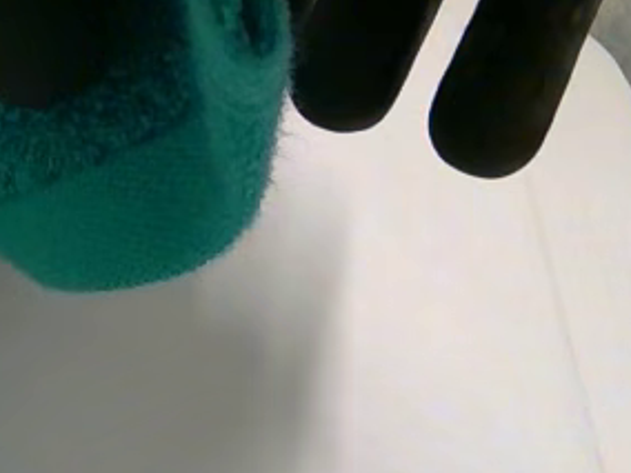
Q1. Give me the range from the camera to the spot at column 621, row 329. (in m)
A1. 0.32

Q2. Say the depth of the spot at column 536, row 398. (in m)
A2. 0.25

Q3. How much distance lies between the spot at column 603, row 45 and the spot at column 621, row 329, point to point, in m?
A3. 0.44

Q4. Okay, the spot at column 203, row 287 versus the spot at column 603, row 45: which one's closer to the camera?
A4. spot at column 203, row 287

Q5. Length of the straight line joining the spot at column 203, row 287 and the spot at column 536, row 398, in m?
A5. 0.10

